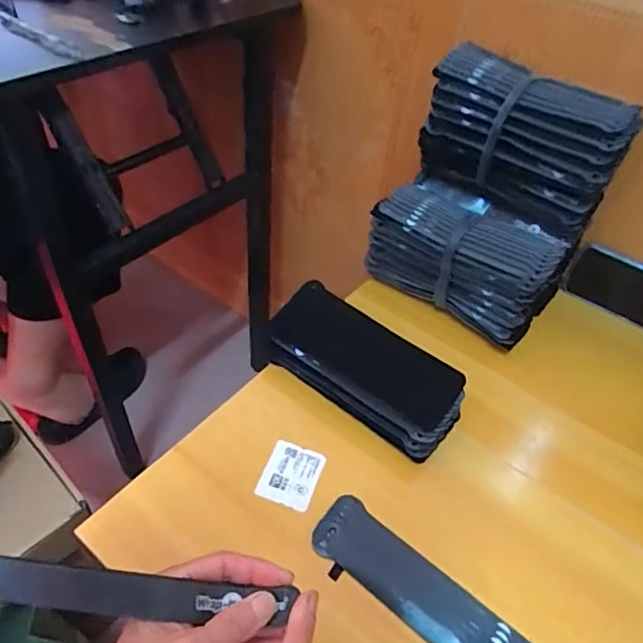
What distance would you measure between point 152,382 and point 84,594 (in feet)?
2.936

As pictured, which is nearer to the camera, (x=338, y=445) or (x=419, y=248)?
(x=338, y=445)

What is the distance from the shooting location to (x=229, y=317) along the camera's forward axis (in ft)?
4.149

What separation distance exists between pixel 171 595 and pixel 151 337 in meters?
1.213

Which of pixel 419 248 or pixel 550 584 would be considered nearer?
pixel 550 584

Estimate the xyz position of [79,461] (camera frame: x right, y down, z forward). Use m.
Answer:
(-0.491, 0.284, 1.040)

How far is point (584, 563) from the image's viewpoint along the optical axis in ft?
1.416

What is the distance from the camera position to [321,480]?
46.7cm

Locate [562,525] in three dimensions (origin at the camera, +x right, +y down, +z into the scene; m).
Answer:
(0.214, 0.181, 0.455)

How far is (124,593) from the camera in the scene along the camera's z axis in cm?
28.0

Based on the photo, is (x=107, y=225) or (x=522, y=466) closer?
(x=522, y=466)

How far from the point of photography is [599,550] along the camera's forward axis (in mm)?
440

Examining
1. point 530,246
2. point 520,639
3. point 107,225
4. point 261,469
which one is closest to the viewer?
point 520,639

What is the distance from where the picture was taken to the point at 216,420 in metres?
0.493

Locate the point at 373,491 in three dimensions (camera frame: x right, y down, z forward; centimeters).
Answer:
(4.8, 15.5, 46.9)

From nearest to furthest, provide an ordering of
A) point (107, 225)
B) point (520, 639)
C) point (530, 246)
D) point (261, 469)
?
1. point (520, 639)
2. point (261, 469)
3. point (530, 246)
4. point (107, 225)

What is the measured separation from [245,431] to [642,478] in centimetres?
39.0

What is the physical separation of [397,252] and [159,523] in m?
0.389

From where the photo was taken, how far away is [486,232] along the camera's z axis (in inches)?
22.10

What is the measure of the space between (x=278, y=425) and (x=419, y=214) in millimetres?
281

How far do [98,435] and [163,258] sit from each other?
513 millimetres

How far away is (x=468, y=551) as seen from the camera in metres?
0.440

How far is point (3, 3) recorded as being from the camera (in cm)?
56.4
